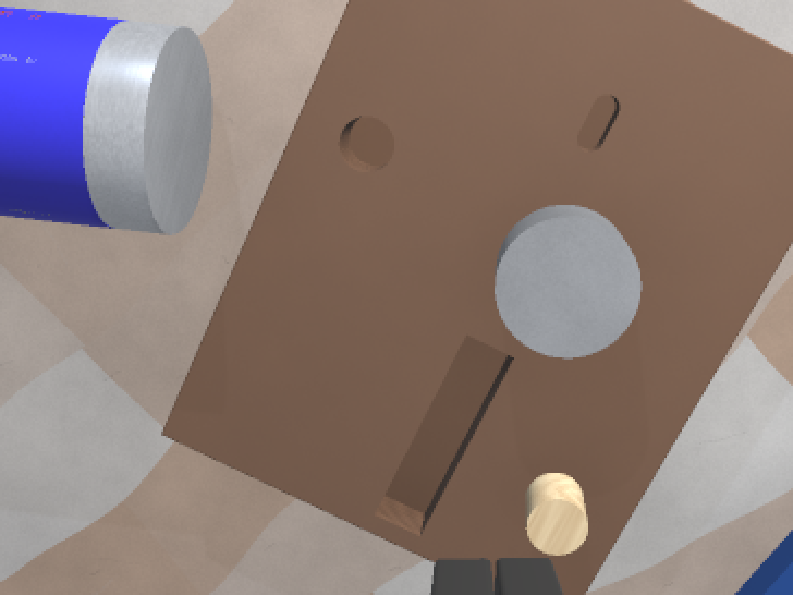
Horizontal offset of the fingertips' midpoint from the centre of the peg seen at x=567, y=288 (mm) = 29
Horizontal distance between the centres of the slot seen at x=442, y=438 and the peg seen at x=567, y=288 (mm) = 60
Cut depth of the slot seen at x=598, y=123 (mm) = 10
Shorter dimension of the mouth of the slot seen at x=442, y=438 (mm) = 15
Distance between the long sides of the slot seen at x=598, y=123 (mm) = 7
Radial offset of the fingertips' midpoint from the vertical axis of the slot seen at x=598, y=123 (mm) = 69
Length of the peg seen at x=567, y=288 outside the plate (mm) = 21
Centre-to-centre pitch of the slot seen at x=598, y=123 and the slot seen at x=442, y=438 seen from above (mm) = 99
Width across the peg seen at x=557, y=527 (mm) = 17
